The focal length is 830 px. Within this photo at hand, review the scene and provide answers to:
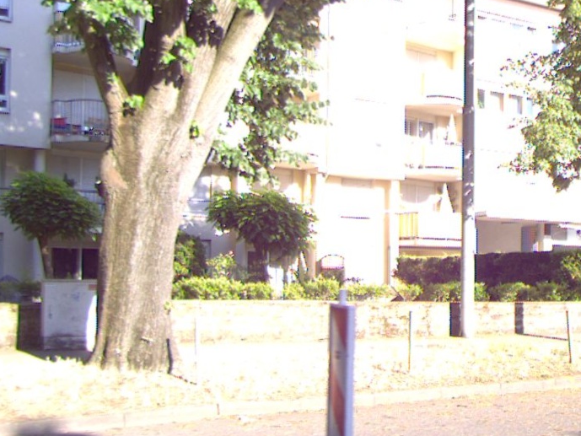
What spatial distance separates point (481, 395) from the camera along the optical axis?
10.3m

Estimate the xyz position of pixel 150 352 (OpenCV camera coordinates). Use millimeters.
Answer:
(-1694, 1603, 10532)

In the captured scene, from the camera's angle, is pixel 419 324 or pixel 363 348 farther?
pixel 419 324

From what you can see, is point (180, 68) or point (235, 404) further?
point (180, 68)

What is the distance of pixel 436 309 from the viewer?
1634cm

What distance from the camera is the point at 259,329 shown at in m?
14.7

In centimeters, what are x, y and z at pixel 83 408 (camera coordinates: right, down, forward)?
(-211, 191, 894)

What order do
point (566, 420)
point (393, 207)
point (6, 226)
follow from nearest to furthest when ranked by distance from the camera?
point (566, 420)
point (6, 226)
point (393, 207)

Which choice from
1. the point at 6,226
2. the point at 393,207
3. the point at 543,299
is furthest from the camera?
the point at 393,207

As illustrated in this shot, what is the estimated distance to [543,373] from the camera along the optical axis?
11.6 metres

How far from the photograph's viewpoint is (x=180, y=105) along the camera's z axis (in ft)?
34.7

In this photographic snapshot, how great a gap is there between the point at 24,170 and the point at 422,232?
50.8 feet

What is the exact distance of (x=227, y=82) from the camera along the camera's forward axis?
36.8 feet

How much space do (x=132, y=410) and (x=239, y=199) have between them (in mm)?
17131

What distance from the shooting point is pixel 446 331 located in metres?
16.4

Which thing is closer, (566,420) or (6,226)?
(566,420)

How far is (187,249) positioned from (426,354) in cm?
1278

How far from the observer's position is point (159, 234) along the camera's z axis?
1077 cm

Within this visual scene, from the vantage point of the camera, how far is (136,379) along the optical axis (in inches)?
394

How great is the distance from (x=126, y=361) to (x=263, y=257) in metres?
15.4

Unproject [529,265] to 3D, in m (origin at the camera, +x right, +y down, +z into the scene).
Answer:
(6.12, 1.17, 20.66)

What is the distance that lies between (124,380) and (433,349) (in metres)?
5.12

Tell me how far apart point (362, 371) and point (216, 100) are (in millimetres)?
6960
